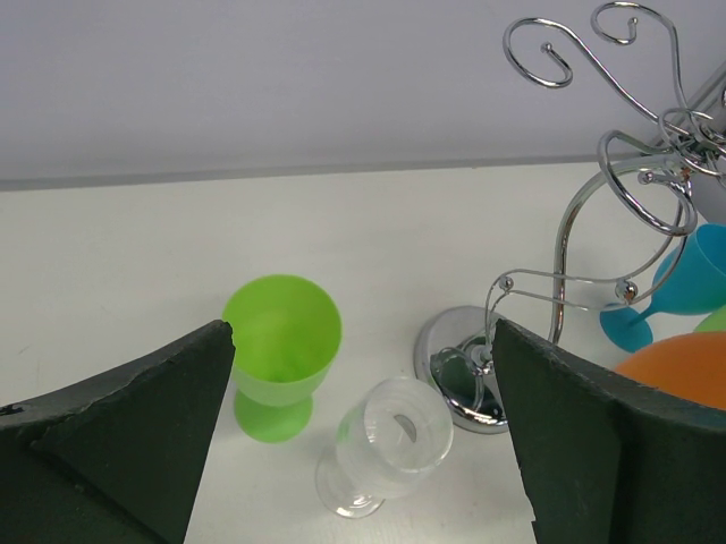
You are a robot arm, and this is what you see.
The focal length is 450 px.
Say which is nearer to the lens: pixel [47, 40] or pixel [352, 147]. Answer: In the comparison between pixel [47, 40] and pixel [352, 147], the closer to the camera is pixel [47, 40].
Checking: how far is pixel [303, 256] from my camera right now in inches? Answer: The distance from the camera to pixel [303, 256] is 21.3 inches.
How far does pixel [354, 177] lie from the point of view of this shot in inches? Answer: Pixel [354, 177] is at a depth of 25.2 inches.
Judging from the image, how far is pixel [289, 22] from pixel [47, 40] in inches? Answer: The actual distance between pixel [289, 22] and pixel [47, 40] is close to 9.3 inches.
